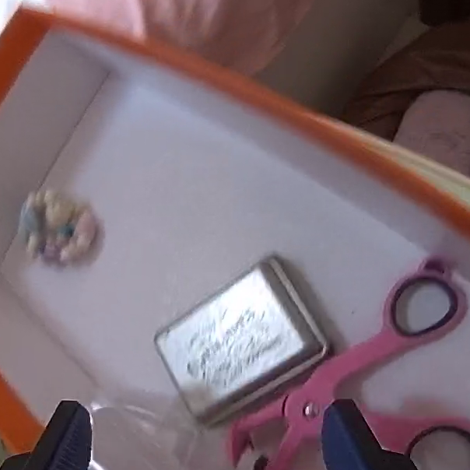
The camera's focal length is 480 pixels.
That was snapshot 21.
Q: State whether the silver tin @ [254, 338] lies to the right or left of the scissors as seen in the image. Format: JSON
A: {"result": "left"}
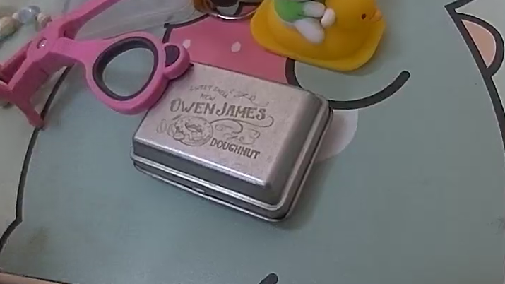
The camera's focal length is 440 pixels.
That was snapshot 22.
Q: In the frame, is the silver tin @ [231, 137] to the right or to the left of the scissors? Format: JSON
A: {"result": "right"}
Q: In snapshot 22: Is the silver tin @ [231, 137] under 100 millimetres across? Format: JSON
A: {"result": true}
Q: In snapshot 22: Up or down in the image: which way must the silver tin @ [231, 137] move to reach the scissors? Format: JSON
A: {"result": "up"}
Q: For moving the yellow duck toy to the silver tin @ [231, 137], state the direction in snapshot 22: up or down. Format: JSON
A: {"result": "down"}
